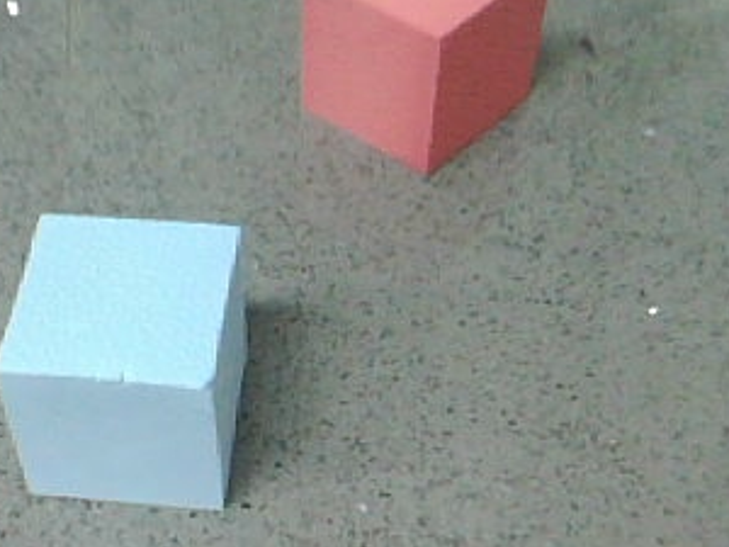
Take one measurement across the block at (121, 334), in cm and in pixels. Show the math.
Physical size ~ 8.2 cm
Opposite edges: (111, 500), (129, 218)
Size in pixels = sqrt((129 - 111)**2 + (500 - 218)**2) = 283 px
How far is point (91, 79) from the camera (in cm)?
47.9
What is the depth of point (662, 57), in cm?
45.9
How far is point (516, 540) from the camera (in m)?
0.339
